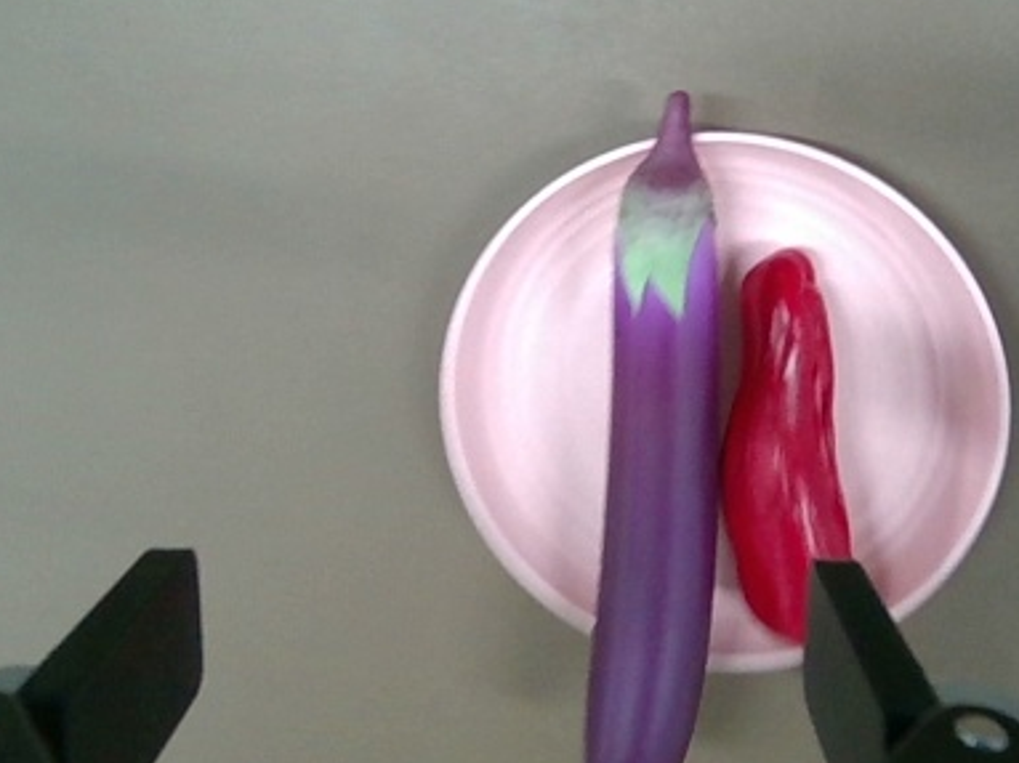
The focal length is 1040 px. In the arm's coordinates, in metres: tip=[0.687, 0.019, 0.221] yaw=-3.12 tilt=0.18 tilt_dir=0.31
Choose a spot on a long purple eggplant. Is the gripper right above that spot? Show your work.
Long purple eggplant: at (663, 418)
Going straight down, the gripper lands at: (633, 345)
Gap right in the image ~ 0.010 m
Gap up in the image ~ -0.024 m
Image right, in the arm's axes = (cos(yaw), sin(yaw)) = (cos(-3.12), sin(-3.12)) = (-1.000, -0.022)
Image up, in the arm's axes = (-sin(yaw), cos(yaw)) = (0.022, -1.000)
Move = gap right * image right + gap up * image up = 0.010 * (-1.000, -0.022) + (-0.024) * (0.022, -1.000) = (-0.011, 0.024) m
New position = tip + move = (0.687, 0.019) + (-0.011, 0.024) = (0.676, 0.043) m
Distance to move = sqrt((-0.011)**2 + 0.024**2) = 0.026 m
Lined up (within 0.02 m)? 0.026 >= 0.02, so no
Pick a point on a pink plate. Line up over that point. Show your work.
Pink plate: at (924, 389)
Going straight down, the gripper lands at: (633, 345)
Gap right in the image ~ 0.098 m
Gap up in the image ~ -0.025 m
Image right, in the arm's axes = (cos(yaw), sin(yaw)) = (cos(-3.12), sin(-3.12)) = (-1.000, -0.022)
Image up, in the arm's axes = (-sin(yaw), cos(yaw)) = (0.022, -1.000)
Move = gap right * image right + gap up * image up = 0.098 * (-1.000, -0.022) + (-0.025) * (0.022, -1.000) = (-0.099, 0.023) m
New position = tip + move = (0.687, 0.019) + (-0.099, 0.023) = (0.588, 0.042) m
Distance to move = sqrt((-0.099)**2 + 0.023**2) = 0.102 m
Lined up already (within 0.02 m)? 0.102 >= 0.02, so no
